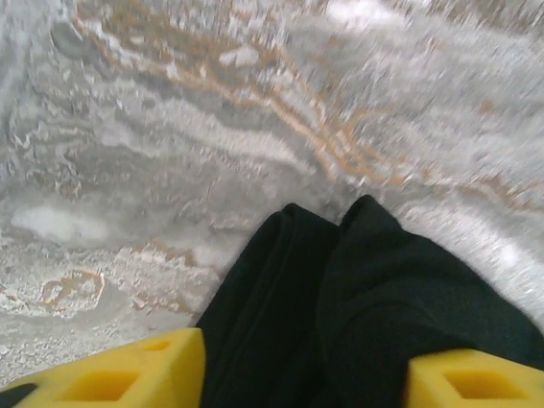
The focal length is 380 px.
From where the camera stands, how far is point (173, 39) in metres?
0.15

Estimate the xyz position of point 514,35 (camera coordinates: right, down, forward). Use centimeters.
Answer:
(12.4, -8.6, 18.6)

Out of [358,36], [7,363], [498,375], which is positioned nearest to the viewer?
[498,375]

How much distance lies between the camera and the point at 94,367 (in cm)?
7.2

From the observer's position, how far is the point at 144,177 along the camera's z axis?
151mm

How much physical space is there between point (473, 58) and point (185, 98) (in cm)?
14.0

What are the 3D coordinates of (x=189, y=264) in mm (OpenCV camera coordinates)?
(-33, 24, 152)

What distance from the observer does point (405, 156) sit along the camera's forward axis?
0.564 ft

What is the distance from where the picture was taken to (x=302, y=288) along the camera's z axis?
0.15m

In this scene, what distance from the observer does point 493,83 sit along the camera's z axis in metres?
0.18

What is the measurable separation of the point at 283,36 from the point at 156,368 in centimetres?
14.2

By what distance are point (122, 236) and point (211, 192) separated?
0.126 feet

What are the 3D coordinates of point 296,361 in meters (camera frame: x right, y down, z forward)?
(0.010, 0.062, 0.147)

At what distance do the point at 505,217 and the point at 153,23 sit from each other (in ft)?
0.60

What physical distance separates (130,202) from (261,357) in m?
0.08

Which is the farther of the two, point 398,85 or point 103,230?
point 398,85

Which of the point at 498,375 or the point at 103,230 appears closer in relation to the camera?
the point at 498,375

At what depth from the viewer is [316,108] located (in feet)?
0.54

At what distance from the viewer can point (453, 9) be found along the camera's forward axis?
18.0cm

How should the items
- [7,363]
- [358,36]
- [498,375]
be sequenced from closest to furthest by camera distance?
[498,375], [7,363], [358,36]

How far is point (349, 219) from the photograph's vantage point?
16.0 cm

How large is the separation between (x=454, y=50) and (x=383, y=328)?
0.16 metres

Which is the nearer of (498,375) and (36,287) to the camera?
(498,375)
